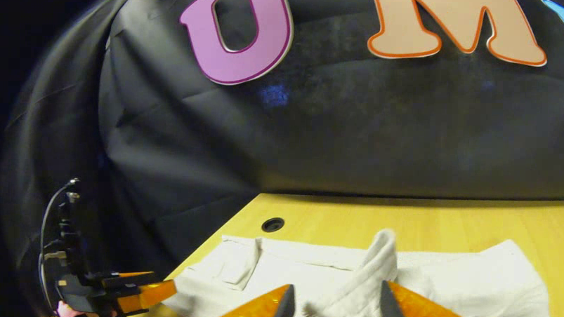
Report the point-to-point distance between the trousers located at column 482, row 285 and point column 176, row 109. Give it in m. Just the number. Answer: 0.695
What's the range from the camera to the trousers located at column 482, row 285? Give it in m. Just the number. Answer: 0.156
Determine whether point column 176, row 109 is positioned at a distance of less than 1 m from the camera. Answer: yes
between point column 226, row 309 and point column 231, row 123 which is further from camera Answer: point column 231, row 123
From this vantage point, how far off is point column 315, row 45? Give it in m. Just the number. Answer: 0.312
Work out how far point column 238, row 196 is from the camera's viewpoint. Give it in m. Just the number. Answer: 0.592
